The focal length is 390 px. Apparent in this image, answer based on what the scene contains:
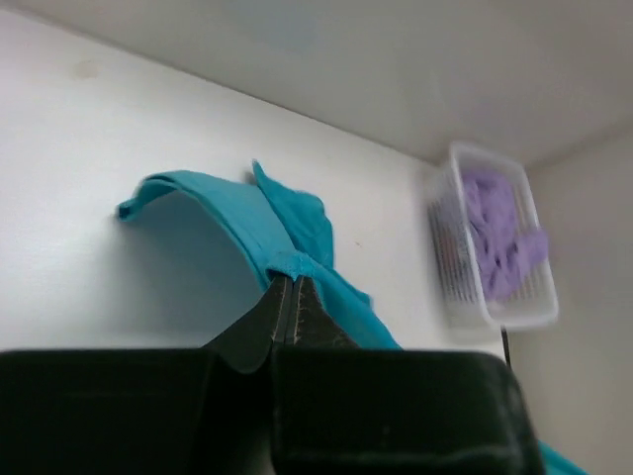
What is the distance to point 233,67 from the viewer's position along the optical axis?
0.566 meters

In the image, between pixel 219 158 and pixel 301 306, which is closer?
pixel 301 306

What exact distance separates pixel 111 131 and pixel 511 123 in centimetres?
68.1

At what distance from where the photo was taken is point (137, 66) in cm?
53.2

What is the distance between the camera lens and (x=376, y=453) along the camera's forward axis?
2.9 centimetres

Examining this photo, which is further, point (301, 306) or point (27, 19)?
point (27, 19)

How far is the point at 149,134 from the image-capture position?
1.698 feet

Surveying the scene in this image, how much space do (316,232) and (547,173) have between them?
586 mm

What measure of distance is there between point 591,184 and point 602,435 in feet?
1.550

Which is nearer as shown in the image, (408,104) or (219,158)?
(219,158)

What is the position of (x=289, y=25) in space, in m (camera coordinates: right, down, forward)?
(-0.026, -0.282, 0.504)

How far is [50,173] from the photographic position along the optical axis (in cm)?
44.4

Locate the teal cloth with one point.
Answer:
(252,218)

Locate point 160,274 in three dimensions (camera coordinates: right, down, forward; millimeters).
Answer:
(-183, 41, 479)

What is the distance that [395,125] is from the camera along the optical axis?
0.714 meters

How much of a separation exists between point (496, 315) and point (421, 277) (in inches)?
6.06

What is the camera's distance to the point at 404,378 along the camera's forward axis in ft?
0.106

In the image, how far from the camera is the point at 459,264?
702mm
